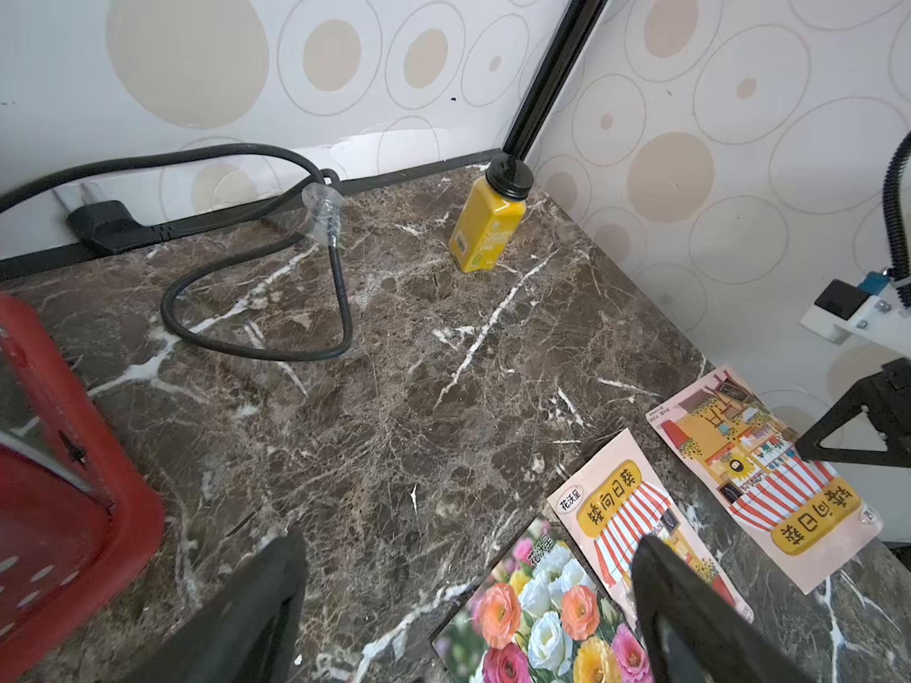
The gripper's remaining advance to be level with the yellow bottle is 12 inches.
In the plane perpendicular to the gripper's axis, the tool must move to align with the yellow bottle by 1 inch to the right and 1 inch up.
